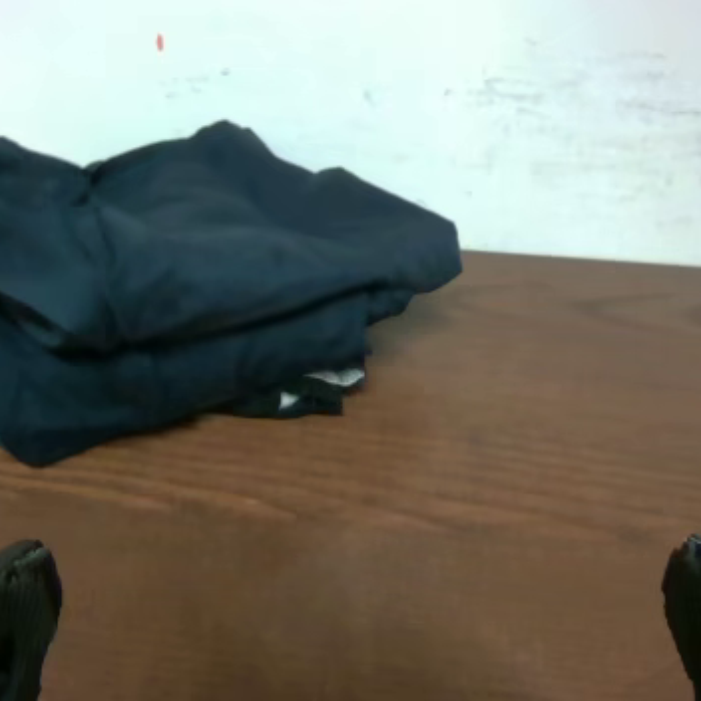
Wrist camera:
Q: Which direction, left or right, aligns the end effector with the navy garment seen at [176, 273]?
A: Left, judging by the image.
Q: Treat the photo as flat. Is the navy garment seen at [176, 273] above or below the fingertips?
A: In the photo, the navy garment seen at [176, 273] is above the fingertips.
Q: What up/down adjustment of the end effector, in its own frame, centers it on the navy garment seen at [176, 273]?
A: The gripper should go 0.030 m down.
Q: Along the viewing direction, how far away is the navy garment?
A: The navy garment sits about 0.296 m away.
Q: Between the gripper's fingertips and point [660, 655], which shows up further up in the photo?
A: In the photo, the gripper's fingertips appear further up.
